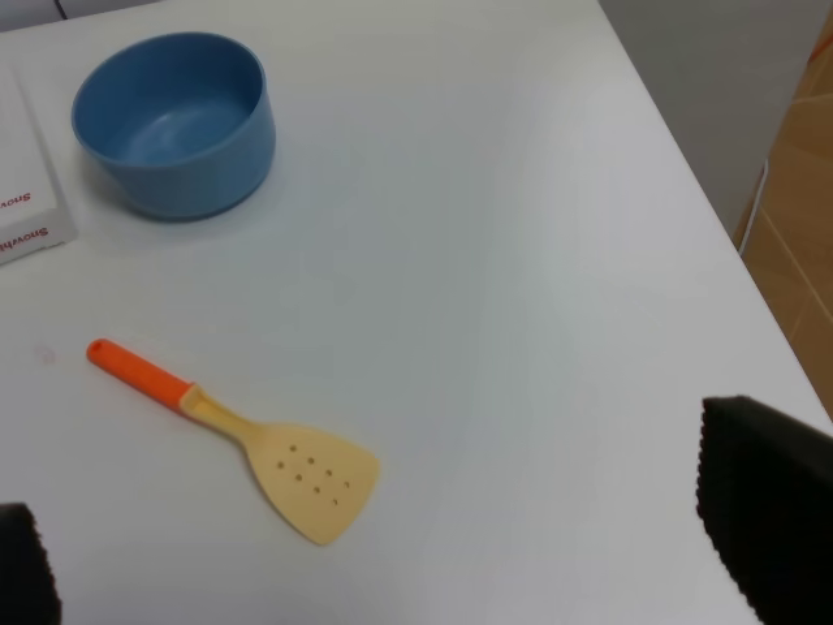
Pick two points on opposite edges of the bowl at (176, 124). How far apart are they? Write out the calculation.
Actual size ~ 12.1 cm
Edges: (155, 36), (192, 219)
Size in pixels = sqrt((192 - 155)**2 + (219 - 36)**2) = 187 px
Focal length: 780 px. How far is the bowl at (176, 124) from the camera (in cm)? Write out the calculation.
Distance = focal length * actual size / size in pixels = 780 * 12.1 / 187 = 50.5 cm
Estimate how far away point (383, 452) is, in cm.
38.0
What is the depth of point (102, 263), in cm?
46.2
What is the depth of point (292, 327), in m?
0.43
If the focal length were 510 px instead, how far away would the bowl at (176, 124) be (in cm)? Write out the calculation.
Distance = focal length * actual size / size in pixels = 510 * 12.1 / 187 = 33.0 cm
